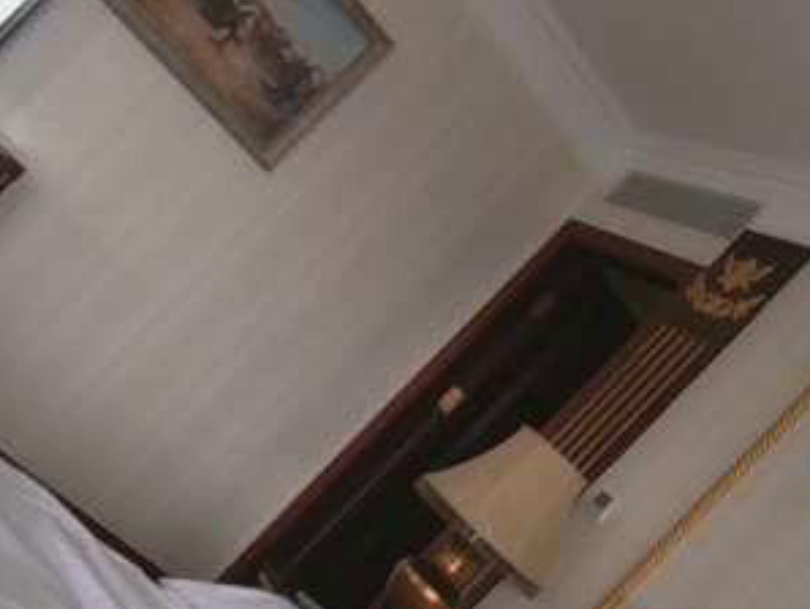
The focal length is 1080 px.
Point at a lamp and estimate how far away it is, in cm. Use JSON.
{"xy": [509, 496], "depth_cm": 270.4}
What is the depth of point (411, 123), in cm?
373.9
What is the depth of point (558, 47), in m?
3.823
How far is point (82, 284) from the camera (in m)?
3.506
